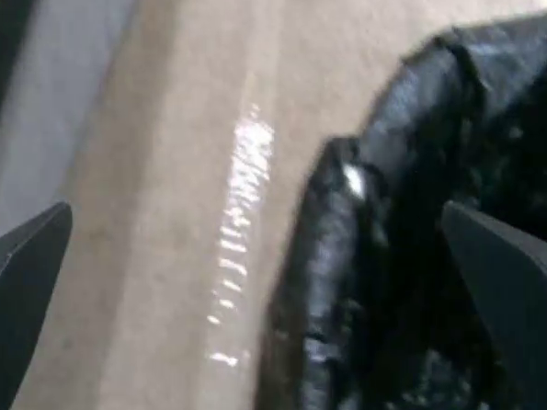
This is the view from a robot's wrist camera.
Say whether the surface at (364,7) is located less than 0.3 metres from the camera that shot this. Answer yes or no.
no
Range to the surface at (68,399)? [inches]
16 inches
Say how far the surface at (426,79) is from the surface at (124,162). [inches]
15 inches
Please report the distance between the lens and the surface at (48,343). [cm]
43 centimetres
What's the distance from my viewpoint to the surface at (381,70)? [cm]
55 centimetres
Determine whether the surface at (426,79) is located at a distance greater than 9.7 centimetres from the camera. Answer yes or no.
yes
